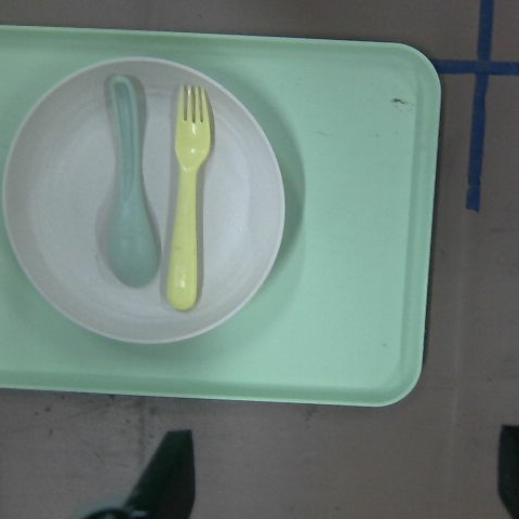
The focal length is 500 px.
The plate measures 0.198 metres across.
As the crow flies, the fork located at (191, 140) to the plate located at (60, 164) is 0.101 metres.
